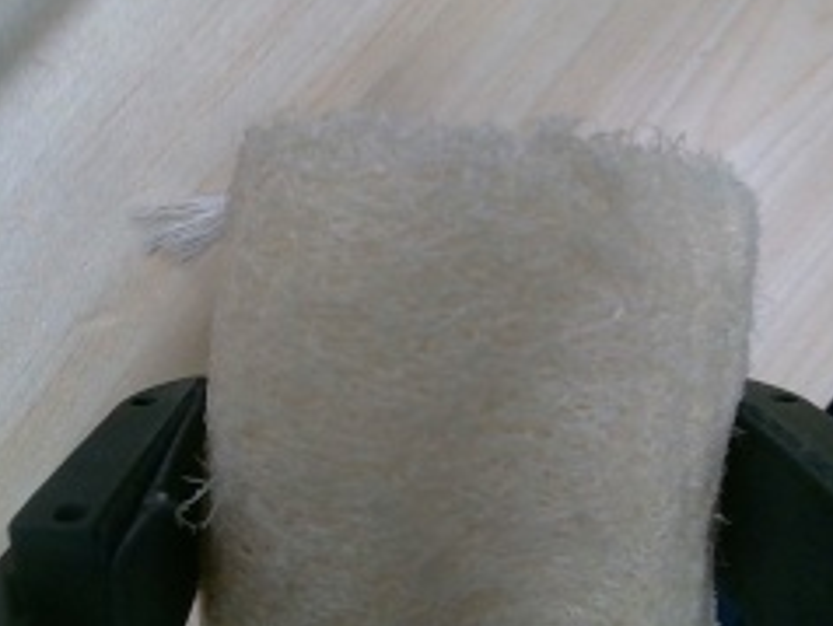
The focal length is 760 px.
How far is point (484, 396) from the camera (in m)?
0.072
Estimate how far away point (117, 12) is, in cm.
12.5
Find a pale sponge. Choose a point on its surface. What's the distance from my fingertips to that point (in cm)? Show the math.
Where the fingertips would meet: at (446, 428), depth ≈ 11.4 cm
Pale sponge: at (488, 295), depth ≈ 7.2 cm
Ahead = object depth - fingertip depth = 7.2 - 11.4 = -4.2 cm
Right of the fingertips ≈ 0.0 cm
Down from the fingertips ≈ -1.5 cm
Distance = sqrt(ahead^2 + right^2 + down^2) = sqrt((-4.2)^2 + 0.0^2 + (-1.5)^2) = 4.5 cm
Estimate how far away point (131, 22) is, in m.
0.126
